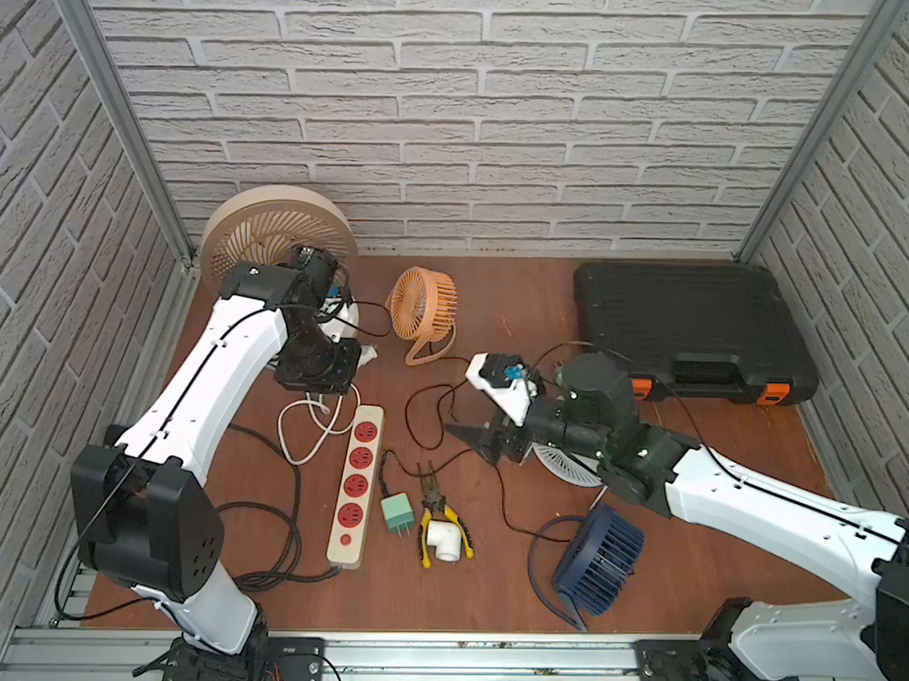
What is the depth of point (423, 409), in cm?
100.0
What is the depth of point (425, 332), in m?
0.995
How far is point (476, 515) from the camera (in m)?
0.883
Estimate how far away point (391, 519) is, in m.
0.867
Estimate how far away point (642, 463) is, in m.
0.597
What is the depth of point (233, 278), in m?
0.584
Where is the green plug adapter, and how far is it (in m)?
(396, 509), 0.870 m
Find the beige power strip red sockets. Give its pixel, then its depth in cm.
(347, 540), 83.3 cm
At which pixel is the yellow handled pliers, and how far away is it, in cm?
(435, 507), 88.4 cm
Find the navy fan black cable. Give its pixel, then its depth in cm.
(558, 519), 87.9 cm
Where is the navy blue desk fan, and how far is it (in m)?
(598, 563), 0.718 m
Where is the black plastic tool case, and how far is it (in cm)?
(711, 331), 100.2 cm
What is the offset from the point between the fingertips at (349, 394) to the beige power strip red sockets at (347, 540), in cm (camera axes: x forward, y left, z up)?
1.3, 0.5, -20.9
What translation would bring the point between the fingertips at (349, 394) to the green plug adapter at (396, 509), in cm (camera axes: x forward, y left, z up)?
5.0, -6.2, -17.8
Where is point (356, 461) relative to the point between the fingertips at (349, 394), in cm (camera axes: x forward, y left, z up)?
8.8, 0.3, -11.7
